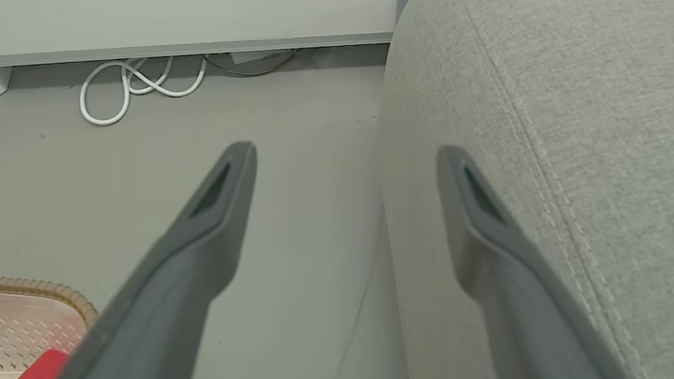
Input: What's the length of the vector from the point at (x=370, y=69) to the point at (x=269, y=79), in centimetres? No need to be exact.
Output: 17
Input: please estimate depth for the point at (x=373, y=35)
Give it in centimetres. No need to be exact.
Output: 72
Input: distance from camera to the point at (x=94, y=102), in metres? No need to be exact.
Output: 0.73
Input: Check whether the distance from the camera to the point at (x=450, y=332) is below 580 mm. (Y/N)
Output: Y.
